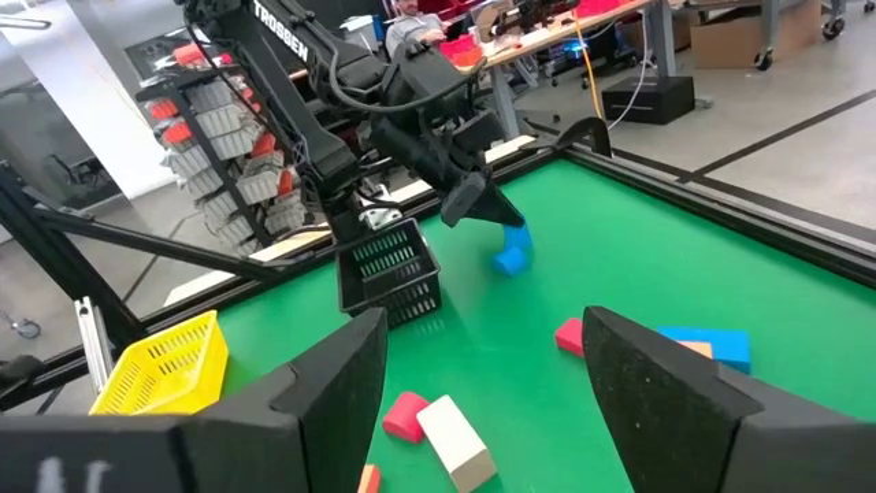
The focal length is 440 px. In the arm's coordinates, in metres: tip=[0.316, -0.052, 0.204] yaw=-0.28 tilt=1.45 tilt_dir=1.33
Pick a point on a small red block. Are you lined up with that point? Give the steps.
Small red block: at (403, 426)
Spot straight below the gripper: below the picture
Offset right in the picture ≈ -0.109 m
Offset up in the picture ≈ 0.149 m
Picture right, in the arm's axes = (cos(yaw), sin(yaw)) = (cos(-0.28), sin(-0.28)) = (0.961, -0.276)
Picture up, in the arm's axes = (-sin(yaw), cos(yaw)) = (0.276, 0.961)
Move = offset right × picture right + offset up × picture up = -0.109 × (0.961, -0.276) + 0.149 × (0.276, 0.961) = (-0.064, 0.173) m
Goal = tip + move = (0.316, -0.052) + (-0.064, 0.173) = (0.252, 0.121) m
Distance to move = √((-0.064)² + 0.173²) = 0.184 m
Lined up (within 0.02 m)? 0.184 ≥ 0.02, so no
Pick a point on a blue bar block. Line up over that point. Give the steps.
Blue bar block: at (731, 348)
Spot straight below the gripper: below the picture
Offset right in the picture ≈ 0.131 m
Offset up in the picture ≈ 0.143 m
Picture right, in the arm's axes = (cos(yaw), sin(yaw)) = (cos(-0.28), sin(-0.28)) = (0.961, -0.276)
Picture up, in the arm's axes = (-sin(yaw), cos(yaw)) = (0.276, 0.961)
Move = offset right × picture right + offset up × picture up = 0.131 × (0.961, -0.276) + 0.143 × (0.276, 0.961) = (0.165, 0.101) m
Goal = tip + move = (0.316, -0.052) + (0.165, 0.101) = (0.481, 0.049) m
Distance to move = √(0.165² + 0.101²) = 0.193 m
Lined up before the move (within 0.02 m)? 0.193 ≥ 0.02, so no
